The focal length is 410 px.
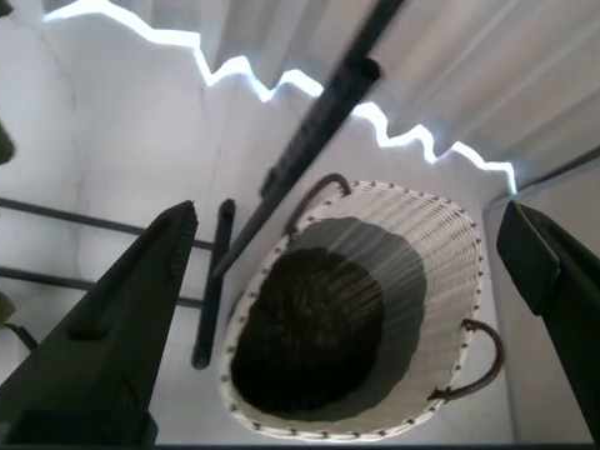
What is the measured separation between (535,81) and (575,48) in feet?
0.416

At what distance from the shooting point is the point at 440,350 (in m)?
0.660

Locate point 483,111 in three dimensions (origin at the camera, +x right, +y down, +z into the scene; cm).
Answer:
(55.1, -34.1, 118.7)

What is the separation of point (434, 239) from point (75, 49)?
3.266 ft

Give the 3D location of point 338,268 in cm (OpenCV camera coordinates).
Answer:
(9.4, 10.5, 98.6)

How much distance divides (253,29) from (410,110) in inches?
20.87

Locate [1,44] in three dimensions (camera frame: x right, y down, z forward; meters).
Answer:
(-0.709, -0.430, 0.985)

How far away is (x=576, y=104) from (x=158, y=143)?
117.6 centimetres

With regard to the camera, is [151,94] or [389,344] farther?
[151,94]

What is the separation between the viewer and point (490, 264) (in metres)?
1.332

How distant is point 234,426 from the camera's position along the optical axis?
2.880ft

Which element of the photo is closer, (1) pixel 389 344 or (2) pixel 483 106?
(1) pixel 389 344

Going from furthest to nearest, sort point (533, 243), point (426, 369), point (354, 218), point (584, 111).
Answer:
1. point (584, 111)
2. point (354, 218)
3. point (426, 369)
4. point (533, 243)

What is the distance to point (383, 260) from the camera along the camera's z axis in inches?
36.15

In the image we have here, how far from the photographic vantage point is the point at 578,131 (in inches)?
48.31

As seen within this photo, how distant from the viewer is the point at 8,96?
3.117 ft

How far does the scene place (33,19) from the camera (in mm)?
1032

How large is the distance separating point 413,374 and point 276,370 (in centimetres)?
35.8

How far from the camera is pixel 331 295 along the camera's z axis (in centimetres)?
103.3

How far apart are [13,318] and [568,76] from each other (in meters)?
1.427

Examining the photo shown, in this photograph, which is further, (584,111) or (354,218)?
(584,111)

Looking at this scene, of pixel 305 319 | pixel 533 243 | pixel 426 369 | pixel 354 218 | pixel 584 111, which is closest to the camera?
pixel 533 243

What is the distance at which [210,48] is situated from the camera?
1116mm
